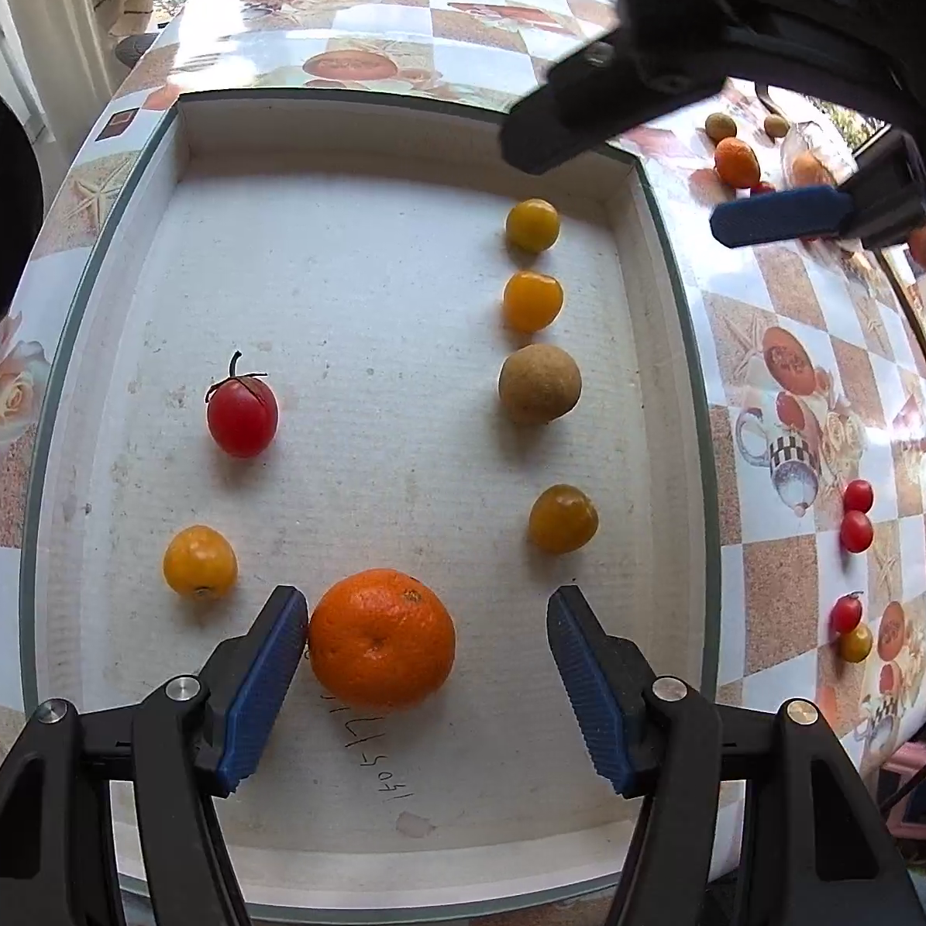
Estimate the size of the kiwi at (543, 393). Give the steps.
Physical size ≈ 2.4 cm
Edge pixels: (523, 348), (555, 418)
Size in pixels = √((555 - 523)² + (418 - 348)²) = 77 px
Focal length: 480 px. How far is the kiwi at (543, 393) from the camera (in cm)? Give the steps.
Distance from the camera = focal length × physical size / size in pixels = 480 × 2.4 / 77 = 15.0 cm
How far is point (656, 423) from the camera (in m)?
0.169
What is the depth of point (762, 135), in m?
0.277
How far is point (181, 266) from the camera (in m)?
0.154
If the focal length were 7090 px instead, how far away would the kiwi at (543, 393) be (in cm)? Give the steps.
Distance from the camera = focal length × physical size / size in pixels = 7090 × 2.4 / 77 = 221.0 cm
